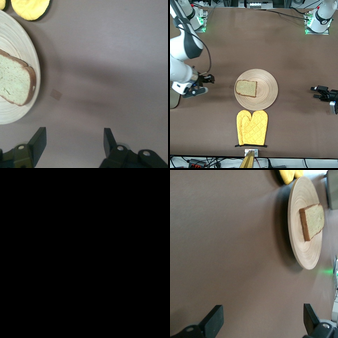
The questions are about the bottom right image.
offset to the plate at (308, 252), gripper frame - 0.142 m to the right, 0.044 m up, 0.343 m forward.
